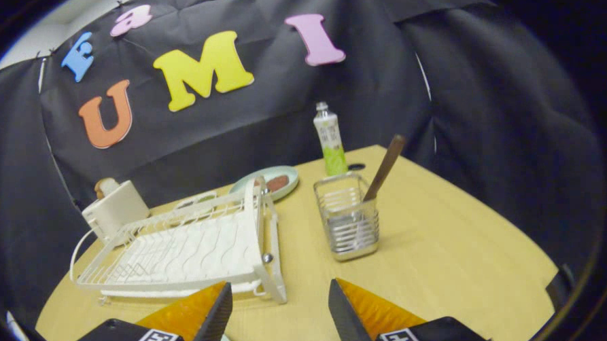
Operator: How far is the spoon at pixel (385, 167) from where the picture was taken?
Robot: I'd estimate 9 in.
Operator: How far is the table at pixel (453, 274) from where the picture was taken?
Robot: I'd estimate 8 in.
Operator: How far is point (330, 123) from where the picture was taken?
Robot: I'd estimate 21 in.
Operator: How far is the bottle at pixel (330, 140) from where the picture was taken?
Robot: I'd estimate 22 in.
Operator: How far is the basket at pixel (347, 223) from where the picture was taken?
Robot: I'd estimate 10 in.
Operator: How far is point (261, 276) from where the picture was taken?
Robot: I'd estimate 8 in.
